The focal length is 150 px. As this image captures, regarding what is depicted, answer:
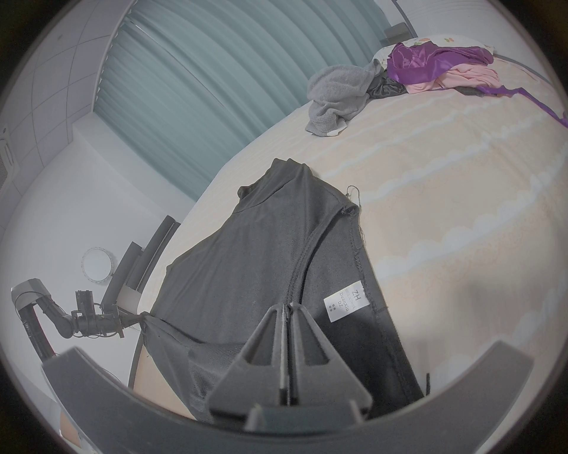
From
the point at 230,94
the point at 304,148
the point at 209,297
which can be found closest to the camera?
the point at 209,297

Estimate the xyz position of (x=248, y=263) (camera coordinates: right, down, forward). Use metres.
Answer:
(-0.044, 0.047, 0.188)

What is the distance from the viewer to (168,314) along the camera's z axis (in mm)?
259

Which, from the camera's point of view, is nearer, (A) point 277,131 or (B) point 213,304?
(B) point 213,304

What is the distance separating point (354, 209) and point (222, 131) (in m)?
1.80

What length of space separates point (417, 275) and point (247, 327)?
0.15 meters

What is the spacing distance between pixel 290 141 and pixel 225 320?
471mm

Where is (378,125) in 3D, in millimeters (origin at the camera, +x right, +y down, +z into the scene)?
(162, -172, 204)

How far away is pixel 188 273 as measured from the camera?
0.31 m

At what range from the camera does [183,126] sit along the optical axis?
1.39m

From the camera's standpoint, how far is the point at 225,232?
296mm

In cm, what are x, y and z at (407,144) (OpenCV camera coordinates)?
(15.4, -10.2, 14.4)

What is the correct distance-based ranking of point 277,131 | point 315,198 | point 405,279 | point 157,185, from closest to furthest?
point 405,279 → point 315,198 → point 277,131 → point 157,185

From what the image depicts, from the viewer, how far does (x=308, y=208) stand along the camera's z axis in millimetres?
171

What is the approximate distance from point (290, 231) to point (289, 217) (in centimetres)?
2.3

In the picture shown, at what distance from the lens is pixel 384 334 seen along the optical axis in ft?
0.22

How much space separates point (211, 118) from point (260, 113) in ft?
1.84

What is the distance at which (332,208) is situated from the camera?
0.515 feet

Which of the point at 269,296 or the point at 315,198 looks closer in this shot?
the point at 269,296

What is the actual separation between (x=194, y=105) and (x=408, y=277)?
201.3 centimetres

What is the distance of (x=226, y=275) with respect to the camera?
0.20m

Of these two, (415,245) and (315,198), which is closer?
(415,245)

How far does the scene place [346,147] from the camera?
0.22 meters
